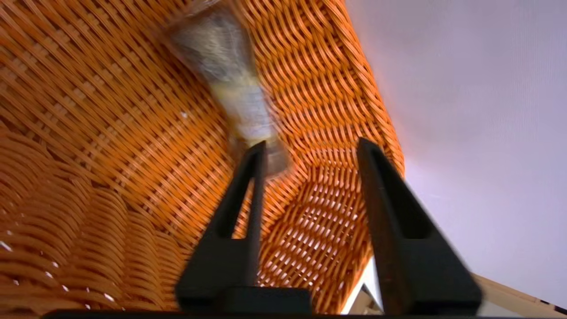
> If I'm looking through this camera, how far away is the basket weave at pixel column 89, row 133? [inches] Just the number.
6.3
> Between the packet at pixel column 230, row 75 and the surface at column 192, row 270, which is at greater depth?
packet at pixel column 230, row 75
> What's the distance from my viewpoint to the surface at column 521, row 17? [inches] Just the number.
5.5
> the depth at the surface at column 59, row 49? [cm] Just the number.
14.5
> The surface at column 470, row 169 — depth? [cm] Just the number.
23.4
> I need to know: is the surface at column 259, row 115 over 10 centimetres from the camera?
yes
